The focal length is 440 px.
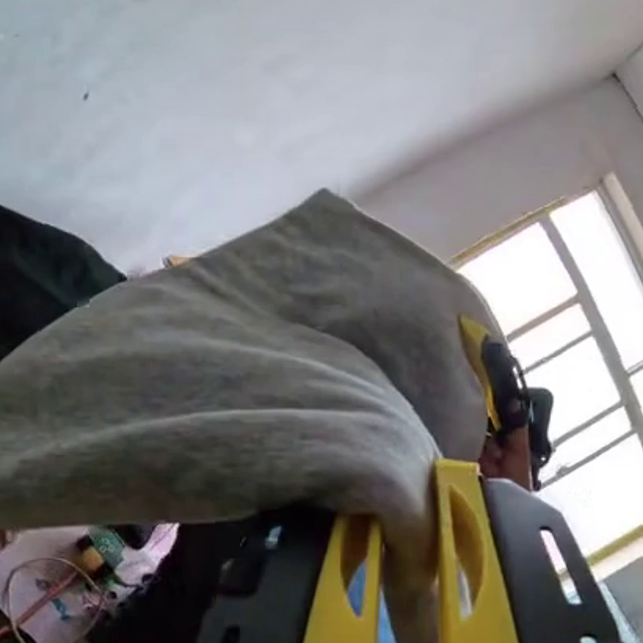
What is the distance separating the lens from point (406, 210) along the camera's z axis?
3.22 meters

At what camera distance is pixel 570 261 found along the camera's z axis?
3249mm

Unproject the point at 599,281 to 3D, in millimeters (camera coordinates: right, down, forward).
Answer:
(2227, -468, 3248)

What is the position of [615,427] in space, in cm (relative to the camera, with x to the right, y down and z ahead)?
(258.1, 78.0, 326.6)

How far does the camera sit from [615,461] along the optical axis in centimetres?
326.5

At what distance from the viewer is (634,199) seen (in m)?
2.99

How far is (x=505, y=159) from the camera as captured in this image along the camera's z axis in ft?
10.19

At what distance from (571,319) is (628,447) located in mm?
1323

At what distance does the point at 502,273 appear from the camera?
3.35 meters

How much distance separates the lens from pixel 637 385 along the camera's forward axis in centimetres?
322.2

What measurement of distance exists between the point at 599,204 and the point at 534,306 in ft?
3.44

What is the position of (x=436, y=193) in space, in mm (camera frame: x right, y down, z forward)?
(793, -959, 3185)

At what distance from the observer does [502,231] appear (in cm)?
323.0

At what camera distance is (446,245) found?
125.09 inches
